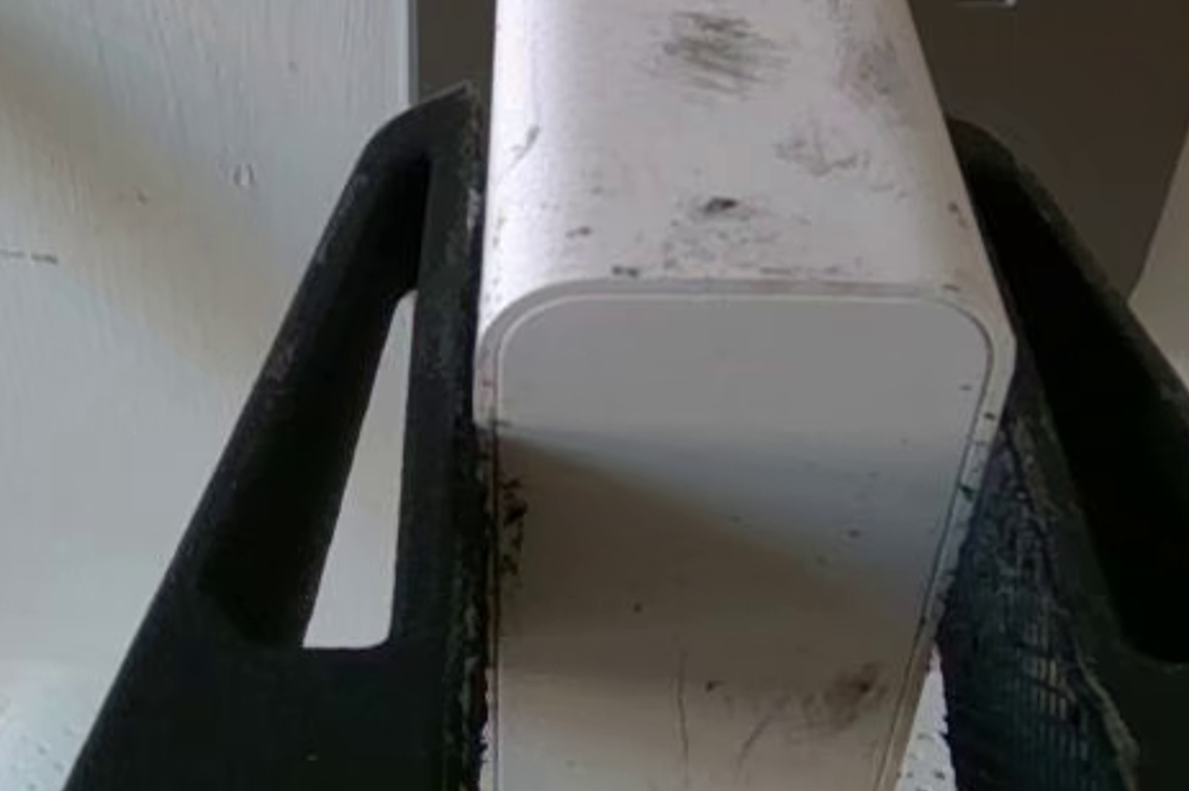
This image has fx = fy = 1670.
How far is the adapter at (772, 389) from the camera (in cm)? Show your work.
Real size: about 3.1 cm
Opposite edges: (476, 389), (1007, 389)
Size in pixels = 1007 - 476 = 531 px
Distance = focal length * real size / size in pixels = 1670 * 3.1 / 531 = 9.7 cm
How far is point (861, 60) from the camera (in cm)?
11.1
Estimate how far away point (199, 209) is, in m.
0.196
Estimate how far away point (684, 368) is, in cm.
9.5
